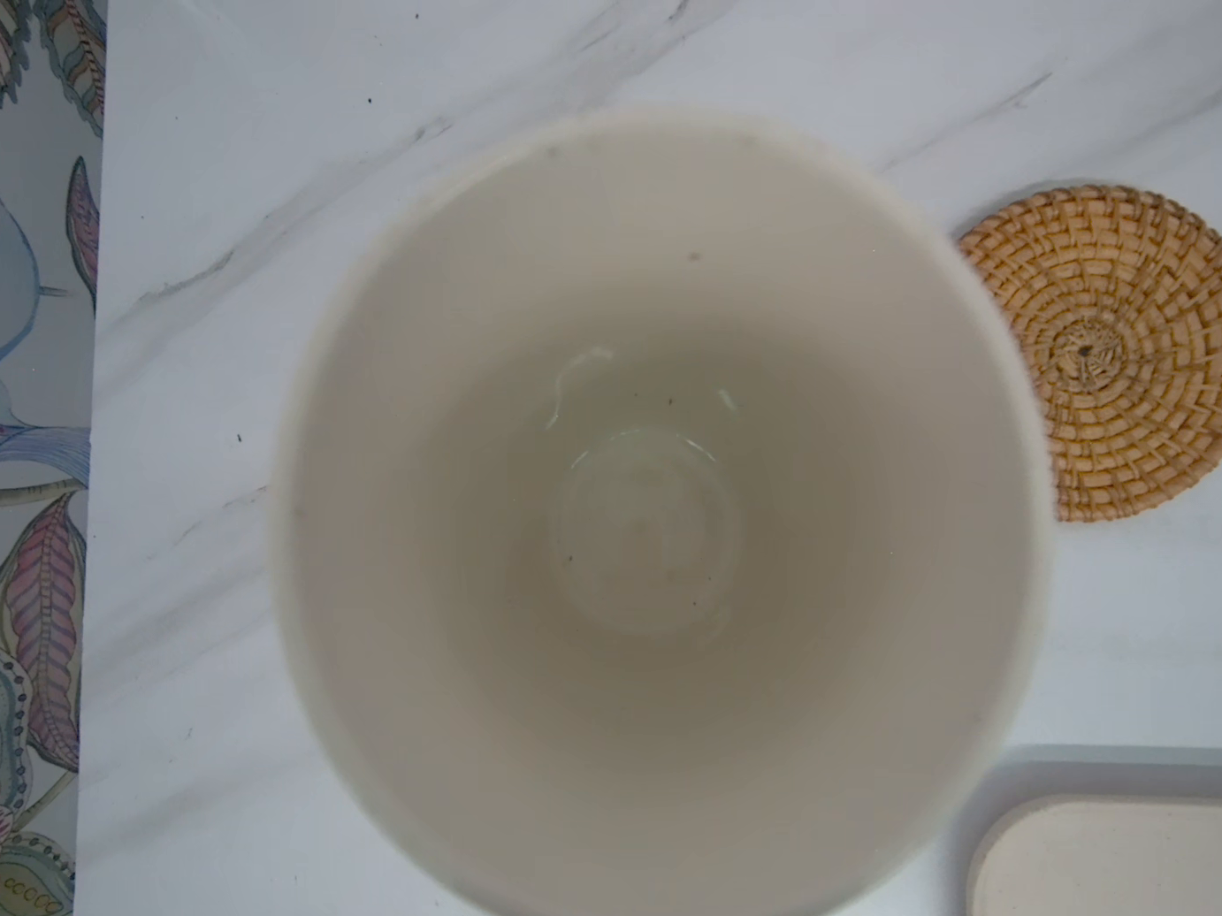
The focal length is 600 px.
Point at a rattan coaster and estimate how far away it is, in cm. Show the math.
Position in the image: (1111, 274)
Endpoints: (1075, 188), (1185, 489)
Apparent span = sqrt((1185 - 1075)**2 + (489 - 188)**2) = 320 px
Actual span ~ 10.2 cm
Distance = focal length * actual span / apparent span = 600 * 10.2 / 320 = 19.1 cm
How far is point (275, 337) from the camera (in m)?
0.255
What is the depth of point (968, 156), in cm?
21.6
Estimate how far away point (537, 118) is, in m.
0.241
